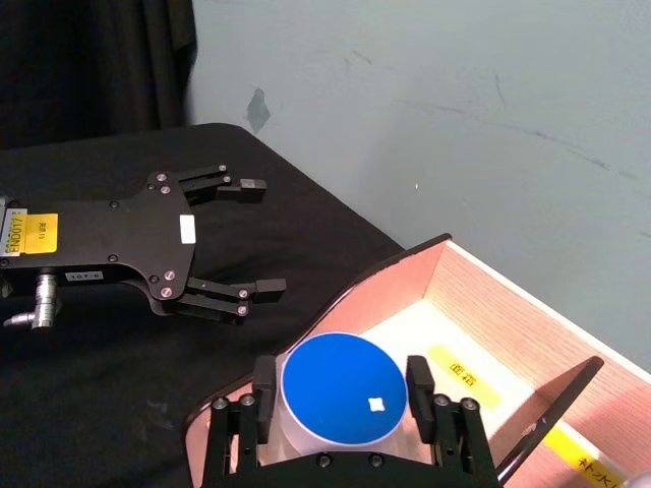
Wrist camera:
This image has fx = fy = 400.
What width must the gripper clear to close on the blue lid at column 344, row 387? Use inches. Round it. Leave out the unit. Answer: 2
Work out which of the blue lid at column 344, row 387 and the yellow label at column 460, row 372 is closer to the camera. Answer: blue lid
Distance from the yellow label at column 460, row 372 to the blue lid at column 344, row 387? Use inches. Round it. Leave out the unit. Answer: 5
